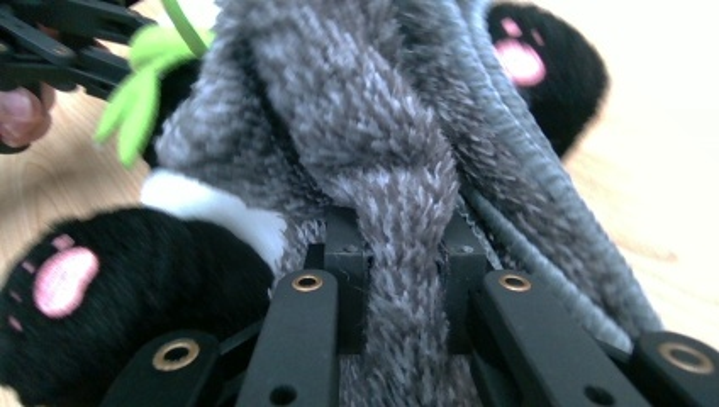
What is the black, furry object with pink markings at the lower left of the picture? A plush toy's paw
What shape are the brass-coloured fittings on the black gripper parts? Round, like rings
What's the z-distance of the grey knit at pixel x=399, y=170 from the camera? about 8.1 cm
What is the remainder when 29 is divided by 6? Five
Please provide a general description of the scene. A grey, fuzzy cloth lies bunched up in front of the camera, with part of it between the black jaws of a gripper. Black plush paws with pink pads and a bright green leaf-like piece are visible around it. Everything rests on a light, wood-toned surface.
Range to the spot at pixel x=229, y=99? about 8.2 cm
